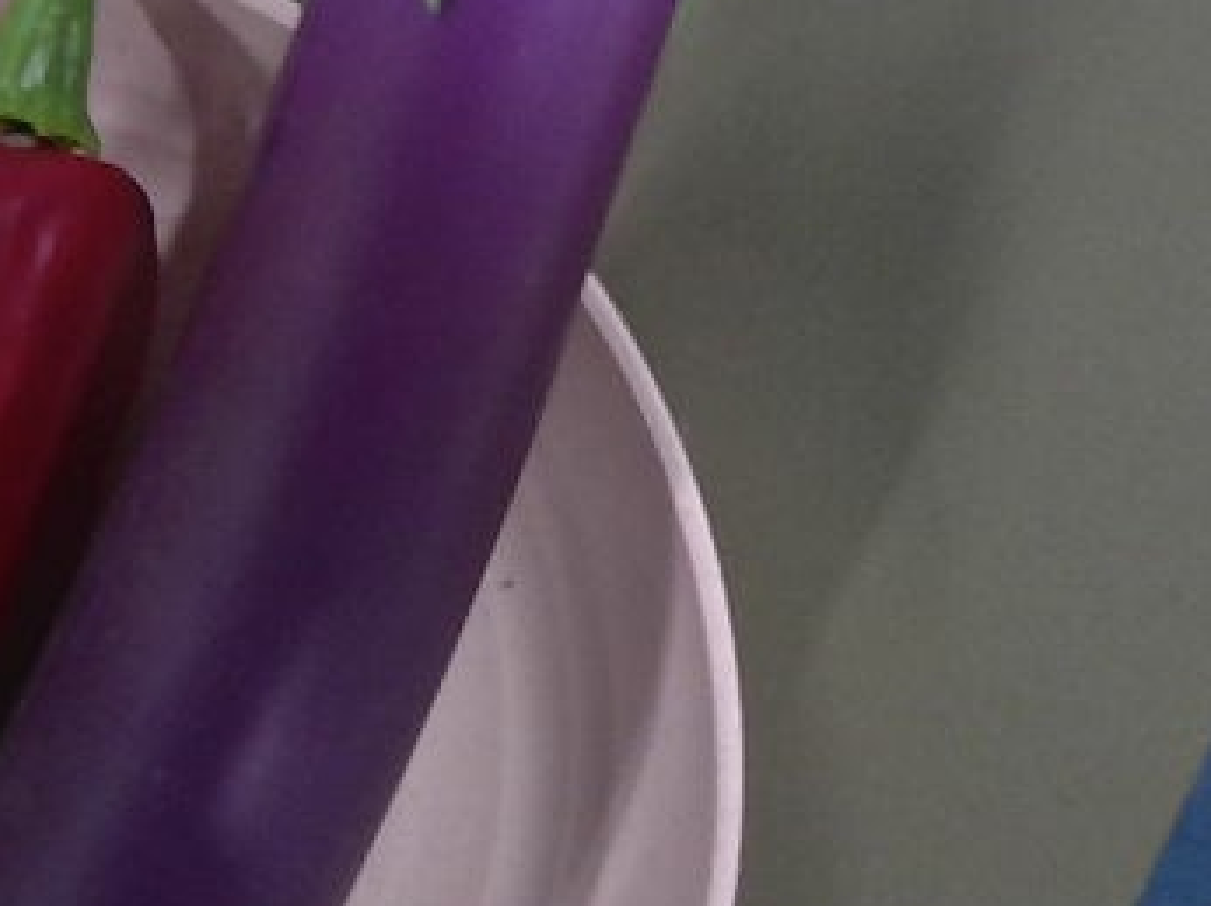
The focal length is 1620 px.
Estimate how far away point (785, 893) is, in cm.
20.7
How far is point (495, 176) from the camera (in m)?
0.15
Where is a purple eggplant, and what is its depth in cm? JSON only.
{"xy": [194, 771], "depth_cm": 15.7}
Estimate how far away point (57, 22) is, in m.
0.18
